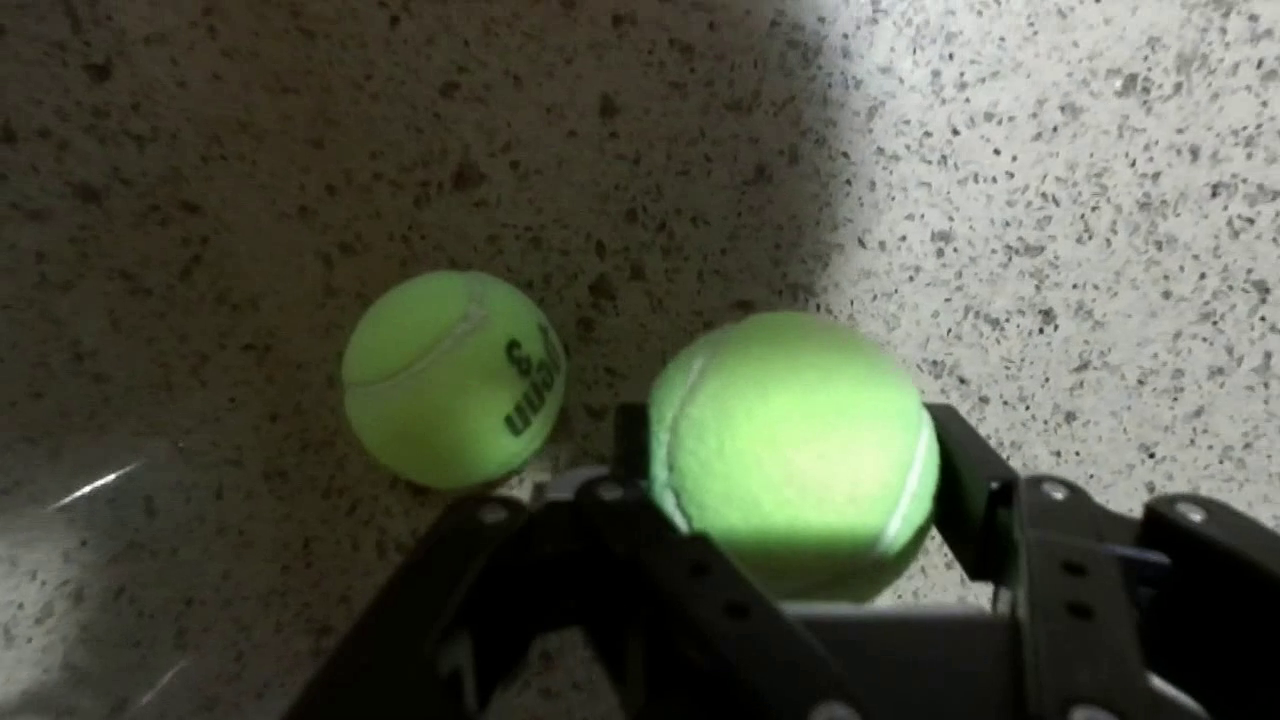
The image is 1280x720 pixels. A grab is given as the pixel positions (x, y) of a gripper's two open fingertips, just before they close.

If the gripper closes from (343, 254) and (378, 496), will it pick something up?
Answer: No

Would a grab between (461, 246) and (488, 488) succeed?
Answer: Yes

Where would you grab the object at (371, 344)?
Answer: [[360, 271], [562, 465]]

